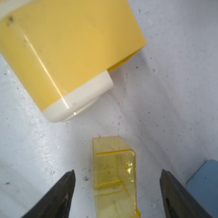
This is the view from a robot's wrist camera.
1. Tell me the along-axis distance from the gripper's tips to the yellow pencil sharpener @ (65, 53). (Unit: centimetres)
1.1 cm.
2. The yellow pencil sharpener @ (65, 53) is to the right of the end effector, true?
No
